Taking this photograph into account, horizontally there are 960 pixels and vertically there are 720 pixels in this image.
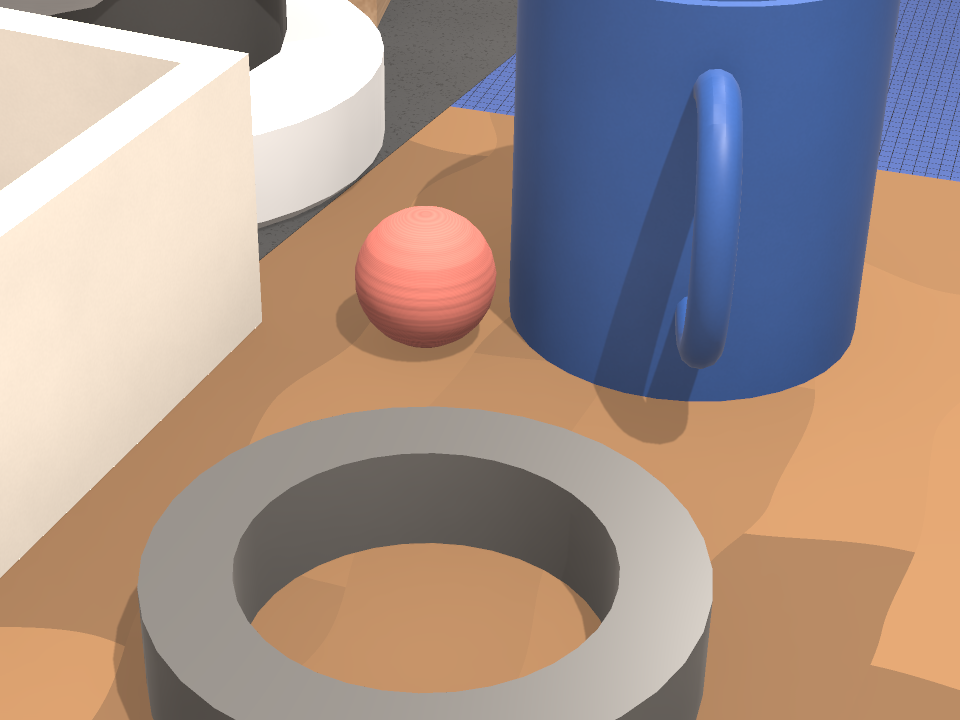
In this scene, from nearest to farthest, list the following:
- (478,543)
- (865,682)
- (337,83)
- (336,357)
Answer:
(865,682) → (478,543) → (336,357) → (337,83)

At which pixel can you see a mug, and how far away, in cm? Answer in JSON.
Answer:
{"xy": [637, 188], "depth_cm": 44.5}

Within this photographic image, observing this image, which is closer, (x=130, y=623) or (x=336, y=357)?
(x=130, y=623)

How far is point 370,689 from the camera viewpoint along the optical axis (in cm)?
34.5

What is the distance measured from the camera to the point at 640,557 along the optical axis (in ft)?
1.245

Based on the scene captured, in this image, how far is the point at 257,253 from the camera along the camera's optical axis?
0.490 metres

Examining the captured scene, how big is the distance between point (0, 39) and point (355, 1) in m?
0.212

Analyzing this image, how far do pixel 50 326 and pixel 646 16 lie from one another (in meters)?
0.146

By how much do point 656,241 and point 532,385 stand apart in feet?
0.170

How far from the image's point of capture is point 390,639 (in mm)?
394

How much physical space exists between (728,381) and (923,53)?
7.255ft

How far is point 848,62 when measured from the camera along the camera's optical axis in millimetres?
436

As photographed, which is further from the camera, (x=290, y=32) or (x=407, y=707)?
(x=290, y=32)

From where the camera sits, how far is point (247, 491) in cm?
39.6

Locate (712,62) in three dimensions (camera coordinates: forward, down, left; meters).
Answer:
(0.425, -0.066, -0.052)

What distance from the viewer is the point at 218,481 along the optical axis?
399 millimetres

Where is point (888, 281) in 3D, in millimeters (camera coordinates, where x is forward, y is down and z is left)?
(525, -22, -112)

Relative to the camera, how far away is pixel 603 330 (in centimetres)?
46.9
